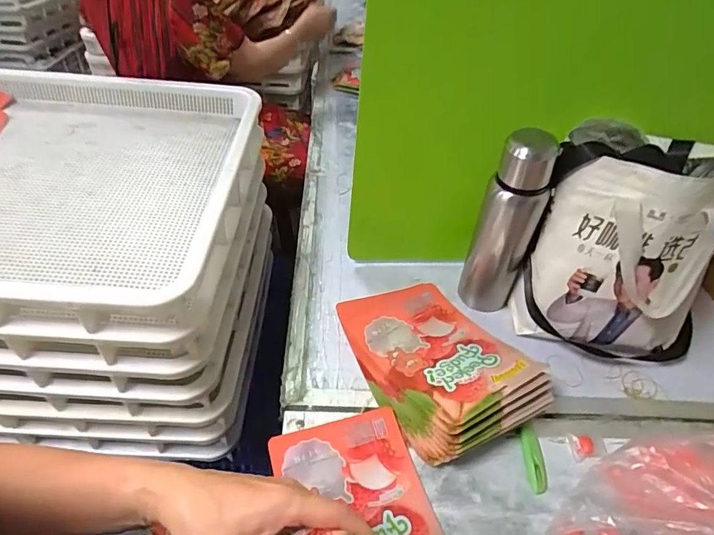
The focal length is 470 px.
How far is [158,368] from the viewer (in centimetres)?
54.2

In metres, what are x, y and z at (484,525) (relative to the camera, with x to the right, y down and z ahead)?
(0.137, 0.279, 0.511)

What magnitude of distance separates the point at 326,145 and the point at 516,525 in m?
0.832

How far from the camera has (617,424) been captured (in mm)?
616

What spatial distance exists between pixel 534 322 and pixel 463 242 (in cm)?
18.5

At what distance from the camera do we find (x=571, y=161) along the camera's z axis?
22.60 inches

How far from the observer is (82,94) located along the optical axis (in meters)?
0.783

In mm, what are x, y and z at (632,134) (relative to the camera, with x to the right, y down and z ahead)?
(387, -188, 674)

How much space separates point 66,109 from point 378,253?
22.90 inches

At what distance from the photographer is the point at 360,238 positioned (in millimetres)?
803

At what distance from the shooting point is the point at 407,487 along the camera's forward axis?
0.532 metres

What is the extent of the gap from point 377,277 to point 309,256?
12.3cm

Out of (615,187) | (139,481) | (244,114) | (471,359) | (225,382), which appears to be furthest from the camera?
(244,114)

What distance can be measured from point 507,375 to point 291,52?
993 millimetres

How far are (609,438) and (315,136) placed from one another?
814 millimetres

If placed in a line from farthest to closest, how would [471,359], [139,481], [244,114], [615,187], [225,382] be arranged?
[244,114], [225,382], [471,359], [615,187], [139,481]

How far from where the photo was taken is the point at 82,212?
0.604 metres

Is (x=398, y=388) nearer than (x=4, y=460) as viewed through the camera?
No

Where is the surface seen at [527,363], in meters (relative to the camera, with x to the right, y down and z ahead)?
(0.213, 0.120, 0.596)

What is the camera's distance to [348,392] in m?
0.618

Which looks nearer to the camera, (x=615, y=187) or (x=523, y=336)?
(x=615, y=187)

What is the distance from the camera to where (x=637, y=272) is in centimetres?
57.6

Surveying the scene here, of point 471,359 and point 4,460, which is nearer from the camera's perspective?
point 4,460
